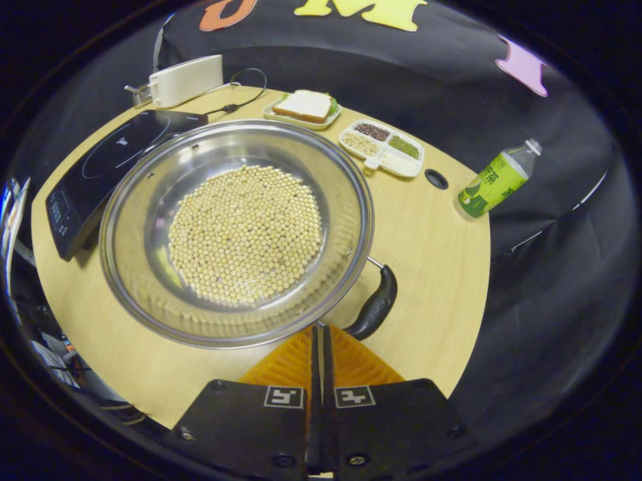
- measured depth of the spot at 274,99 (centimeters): 43.8
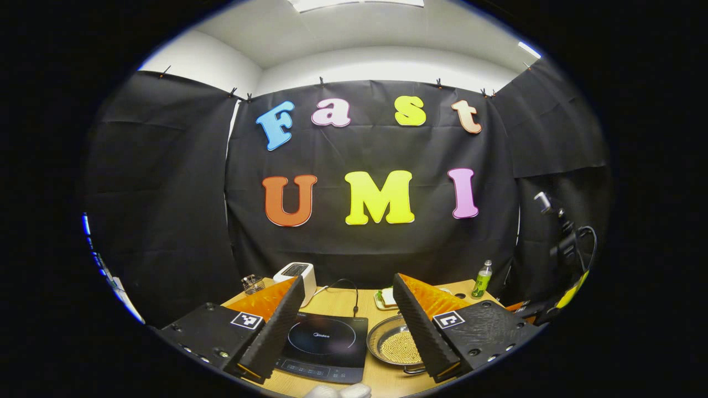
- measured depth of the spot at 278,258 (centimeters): 84.6
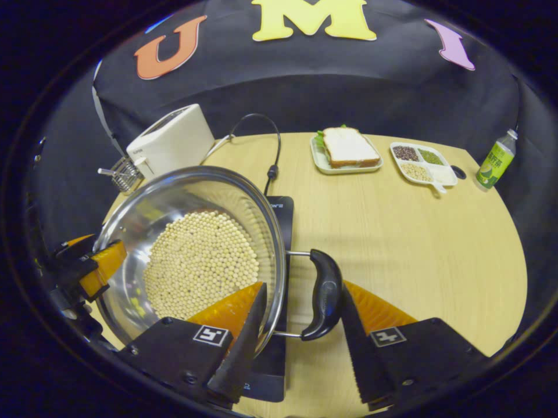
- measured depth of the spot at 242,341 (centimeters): 6.7
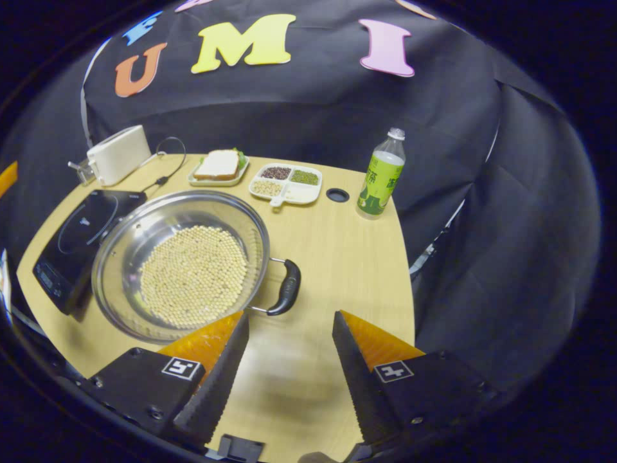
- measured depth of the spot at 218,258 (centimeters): 29.8
